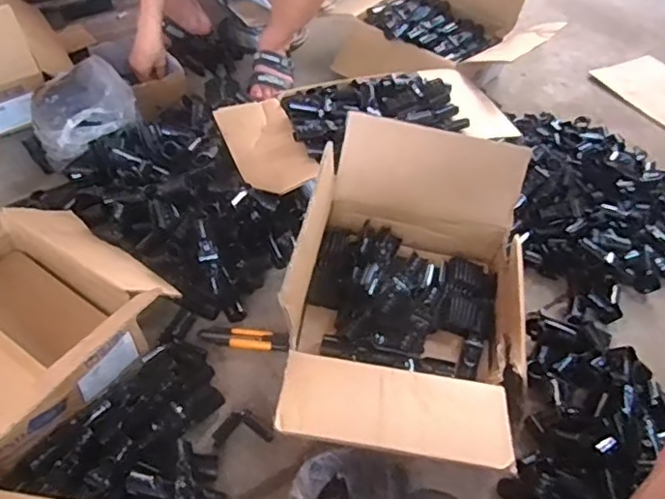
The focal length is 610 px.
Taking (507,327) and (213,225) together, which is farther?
(213,225)

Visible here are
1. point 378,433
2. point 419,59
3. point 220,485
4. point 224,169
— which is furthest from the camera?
point 419,59

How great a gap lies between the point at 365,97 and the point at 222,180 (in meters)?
0.326

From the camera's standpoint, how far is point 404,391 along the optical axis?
801mm

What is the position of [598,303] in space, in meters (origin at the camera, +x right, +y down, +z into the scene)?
(0.461, 0.093, 1.051)

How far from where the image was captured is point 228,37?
1.641 m

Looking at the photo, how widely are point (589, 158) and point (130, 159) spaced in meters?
0.896

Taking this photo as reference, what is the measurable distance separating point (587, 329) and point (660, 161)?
611 mm

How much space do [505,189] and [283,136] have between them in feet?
1.421

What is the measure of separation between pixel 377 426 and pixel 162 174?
63.1 cm

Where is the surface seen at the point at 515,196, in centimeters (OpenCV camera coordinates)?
(29.3, -8.4, 97.0)

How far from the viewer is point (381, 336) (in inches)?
37.08

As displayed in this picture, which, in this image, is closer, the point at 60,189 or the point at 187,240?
the point at 187,240

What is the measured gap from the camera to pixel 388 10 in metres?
1.517

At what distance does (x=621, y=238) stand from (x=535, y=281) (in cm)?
18.3

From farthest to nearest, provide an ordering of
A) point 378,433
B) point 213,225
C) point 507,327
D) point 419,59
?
point 419,59, point 213,225, point 507,327, point 378,433

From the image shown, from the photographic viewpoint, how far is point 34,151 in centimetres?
126.3

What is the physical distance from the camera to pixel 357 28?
1487mm

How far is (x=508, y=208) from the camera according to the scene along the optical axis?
96.9cm

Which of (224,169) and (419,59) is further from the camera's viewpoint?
(419,59)

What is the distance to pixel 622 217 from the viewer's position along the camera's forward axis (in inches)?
45.80

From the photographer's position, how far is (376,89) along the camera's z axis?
1.203 meters

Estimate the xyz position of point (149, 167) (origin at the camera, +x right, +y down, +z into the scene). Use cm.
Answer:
(-33.0, -14.7, 109.4)
